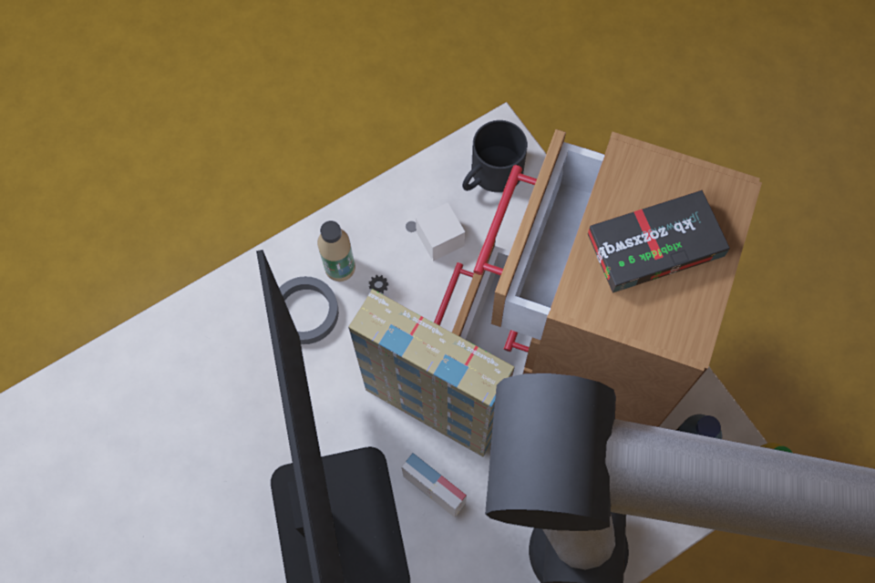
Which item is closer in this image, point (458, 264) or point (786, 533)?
point (786, 533)

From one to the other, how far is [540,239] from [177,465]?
0.654m

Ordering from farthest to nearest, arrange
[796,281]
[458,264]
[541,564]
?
[796,281] > [458,264] > [541,564]

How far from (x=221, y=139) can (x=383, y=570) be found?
5.279 feet

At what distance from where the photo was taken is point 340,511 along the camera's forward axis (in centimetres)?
149.2

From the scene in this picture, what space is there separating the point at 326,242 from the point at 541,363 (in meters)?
0.422

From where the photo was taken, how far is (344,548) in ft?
4.836

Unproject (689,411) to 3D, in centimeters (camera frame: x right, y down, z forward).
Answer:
(37.1, 17.7, 154.9)

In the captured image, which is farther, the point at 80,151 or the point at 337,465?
the point at 80,151

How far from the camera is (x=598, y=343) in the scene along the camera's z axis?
1108 mm

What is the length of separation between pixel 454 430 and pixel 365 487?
15.6 centimetres

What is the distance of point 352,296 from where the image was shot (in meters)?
1.616

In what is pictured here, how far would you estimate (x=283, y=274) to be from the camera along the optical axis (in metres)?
1.629

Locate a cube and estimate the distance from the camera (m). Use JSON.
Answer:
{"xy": [440, 231], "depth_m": 1.592}

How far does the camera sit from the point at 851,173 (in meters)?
2.727

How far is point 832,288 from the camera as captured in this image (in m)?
2.617

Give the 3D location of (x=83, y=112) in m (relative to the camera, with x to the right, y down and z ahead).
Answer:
(-0.945, -0.478, 2.807)

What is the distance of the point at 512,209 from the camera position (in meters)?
1.665
